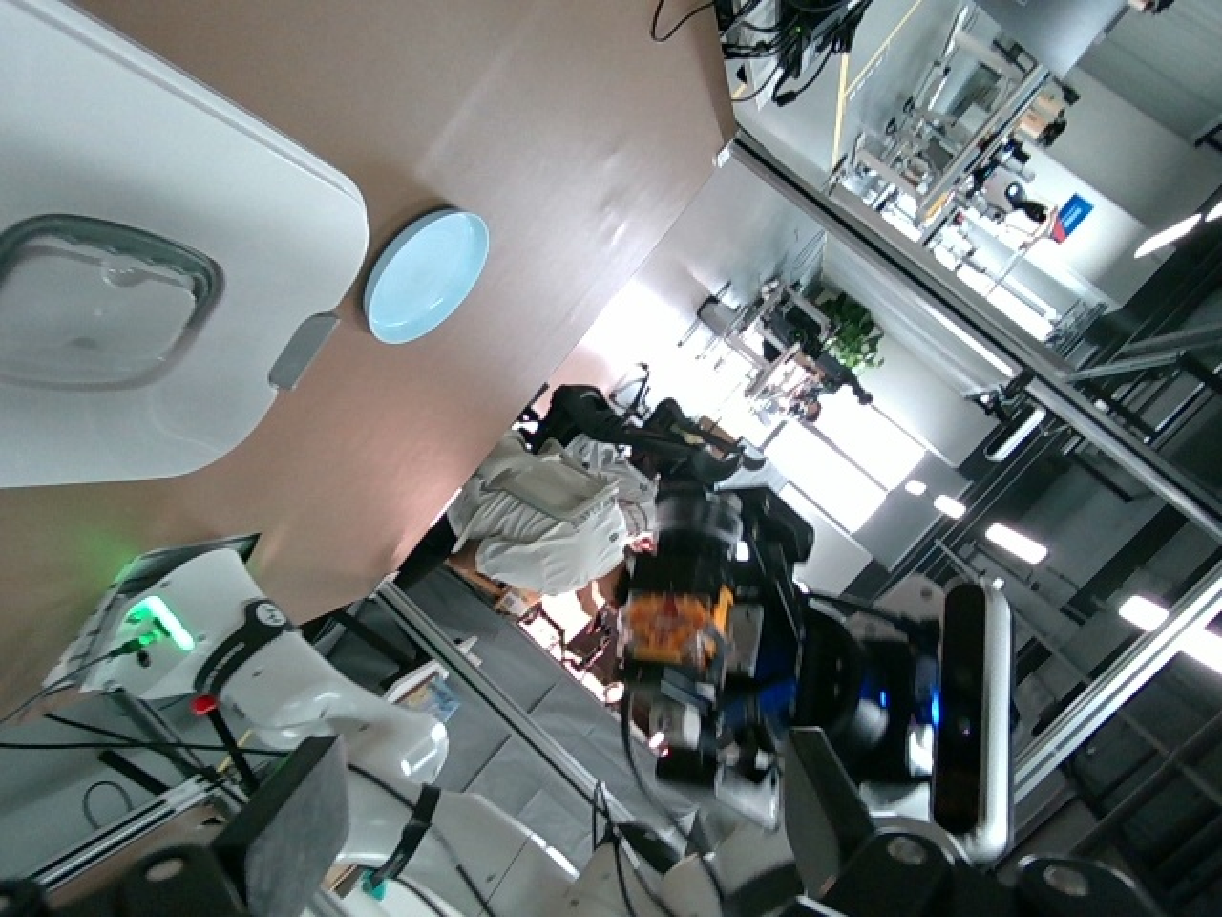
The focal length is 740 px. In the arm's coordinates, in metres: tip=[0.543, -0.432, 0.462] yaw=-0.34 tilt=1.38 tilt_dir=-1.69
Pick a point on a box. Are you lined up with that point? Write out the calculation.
Box: at (174, 174)
Where the gripper would land if lowered straight down: left of the image
Gap right in the image ~ 0.043 m
Gap up in the image ~ -0.154 m
Image right, in the arm's axes = (cos(yaw), sin(yaw)) = (cos(-0.34), sin(-0.34)) = (0.943, -0.333)
Image up, in the arm's axes = (-sin(yaw), cos(yaw)) = (0.333, 0.943)
Move = gap right * image right + gap up * image up = 0.043 * (0.943, -0.333) + (-0.154) * (0.333, 0.943) = (-0.011, -0.160) m
Goal = tip + move = (0.543, -0.432) + (-0.011, -0.160) = (0.532, -0.592) m
Distance to move = sqrt((-0.011)**2 + (-0.160)**2) = 0.160 m
Lined up (within 0.02 m)? 0.160 >= 0.02, so no
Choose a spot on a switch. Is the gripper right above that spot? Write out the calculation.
Switch: at (674, 623)
Where the gripper would land if lowered straight down: left of the image
Gap right in the image ~ 0.041 m
Gap up in the image ~ -0.131 m
Image right, in the arm's axes = (cos(yaw), sin(yaw)) = (cos(-0.34), sin(-0.34)) = (0.943, -0.333)
Image up, in the arm's axes = (-sin(yaw), cos(yaw)) = (0.333, 0.943)
Move = gap right * image right + gap up * image up = 0.041 * (0.943, -0.333) + (-0.131) * (0.333, 0.943) = (-0.005, -0.137) m
Goal = tip + move = (0.543, -0.432) + (-0.005, -0.137) = (0.538, -0.569) m
Distance to move = sqrt((-0.005)**2 + (-0.137)**2) = 0.137 m
Lined up (within 0.02 m)? 0.137 >= 0.02, so no
